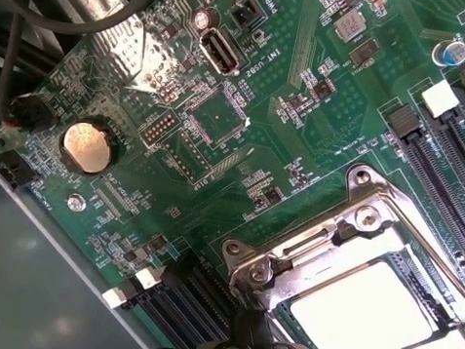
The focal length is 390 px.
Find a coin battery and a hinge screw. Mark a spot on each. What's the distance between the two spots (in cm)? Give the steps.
Coin battery: at (87, 147), depth ≈ 14.7 cm
Hinge screw: at (256, 273), depth ≈ 15.1 cm
Difference in the image plane ≈ 8.2 cm
Depth difference = 15.1 - 14.7 = 0.4 cm
Straight-line distance = sqrt(difference in the image plane^2 + depth difference^2) = sqrt(8.2^2 + 0.4^2) = 8.2 cm
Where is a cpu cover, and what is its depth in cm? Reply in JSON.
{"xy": [324, 252], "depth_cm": 14.0}
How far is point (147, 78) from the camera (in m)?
0.136
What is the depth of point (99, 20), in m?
0.101
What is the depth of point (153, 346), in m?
0.182
